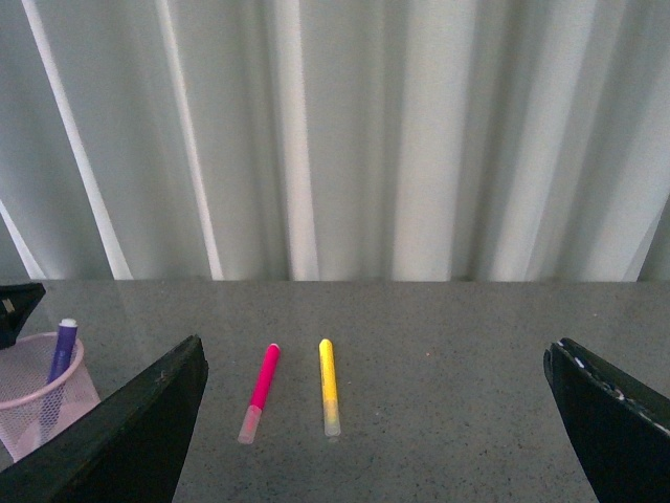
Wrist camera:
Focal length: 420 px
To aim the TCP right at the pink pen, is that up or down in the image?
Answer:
It's down.
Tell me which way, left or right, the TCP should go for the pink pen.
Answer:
Confirmed: left.
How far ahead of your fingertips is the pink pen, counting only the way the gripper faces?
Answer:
Estimated 23.0 cm.
